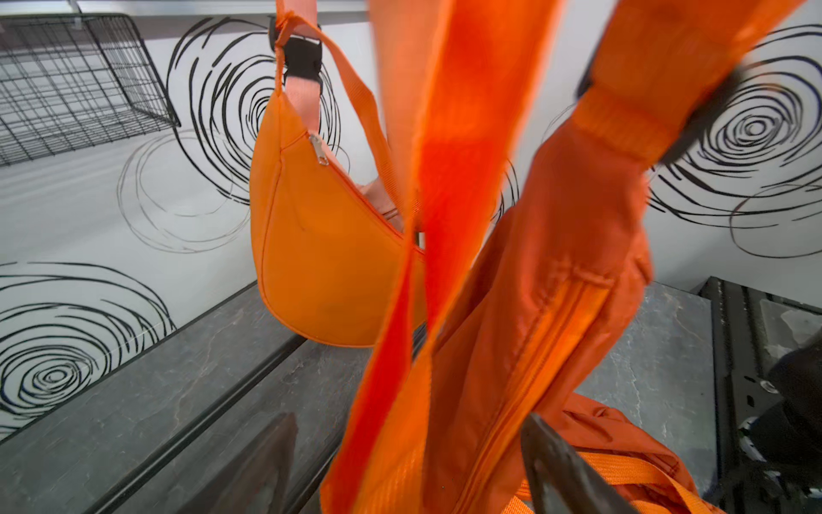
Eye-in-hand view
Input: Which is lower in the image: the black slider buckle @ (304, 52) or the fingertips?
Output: The fingertips.
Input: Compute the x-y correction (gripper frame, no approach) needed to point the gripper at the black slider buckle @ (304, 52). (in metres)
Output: Left: 0.103 m, up: 0.132 m.
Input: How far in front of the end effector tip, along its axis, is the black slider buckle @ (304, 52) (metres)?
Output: 0.278 m.
